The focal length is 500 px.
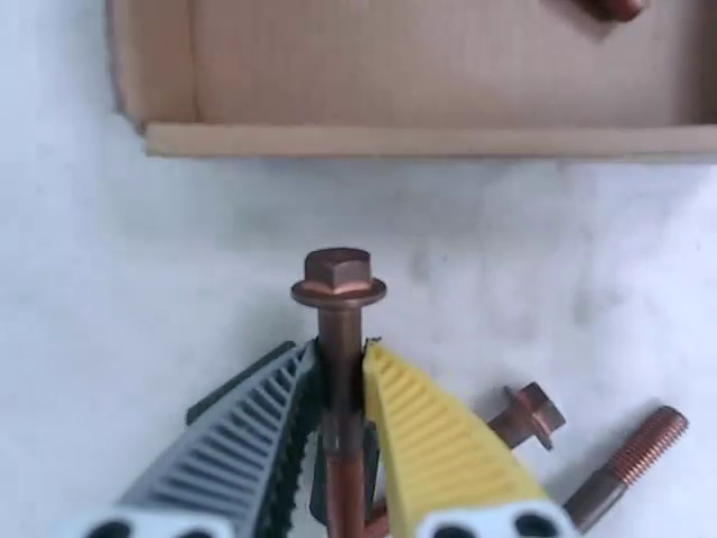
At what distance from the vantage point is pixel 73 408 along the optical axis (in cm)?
14.5

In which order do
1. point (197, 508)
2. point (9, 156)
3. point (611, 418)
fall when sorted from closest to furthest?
point (197, 508), point (9, 156), point (611, 418)

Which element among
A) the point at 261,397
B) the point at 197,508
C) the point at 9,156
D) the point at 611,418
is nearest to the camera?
the point at 197,508

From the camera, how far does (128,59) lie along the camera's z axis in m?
0.098

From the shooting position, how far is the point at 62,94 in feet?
0.443

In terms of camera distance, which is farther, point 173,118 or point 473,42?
point 473,42

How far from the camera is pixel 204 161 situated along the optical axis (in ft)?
0.458

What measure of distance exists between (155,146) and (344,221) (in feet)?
0.192

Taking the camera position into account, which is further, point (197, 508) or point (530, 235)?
point (530, 235)

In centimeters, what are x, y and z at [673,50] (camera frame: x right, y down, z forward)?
(8.9, -6.2, 14.3)

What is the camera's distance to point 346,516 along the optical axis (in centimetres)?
12.3

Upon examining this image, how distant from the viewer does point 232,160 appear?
140mm

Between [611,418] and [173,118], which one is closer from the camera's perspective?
[173,118]

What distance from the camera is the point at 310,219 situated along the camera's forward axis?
14.3 cm

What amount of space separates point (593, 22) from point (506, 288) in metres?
0.077

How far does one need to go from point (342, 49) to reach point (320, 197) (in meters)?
0.040

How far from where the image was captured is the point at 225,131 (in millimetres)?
100

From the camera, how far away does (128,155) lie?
138 millimetres

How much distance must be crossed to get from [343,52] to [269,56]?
0.020m

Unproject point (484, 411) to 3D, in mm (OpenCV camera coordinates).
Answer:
(38, 43, 154)

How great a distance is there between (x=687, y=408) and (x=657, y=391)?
0.039 feet

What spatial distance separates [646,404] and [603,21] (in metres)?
0.113

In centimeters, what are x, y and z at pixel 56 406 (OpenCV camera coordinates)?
(-8.6, 3.9, 14.5)
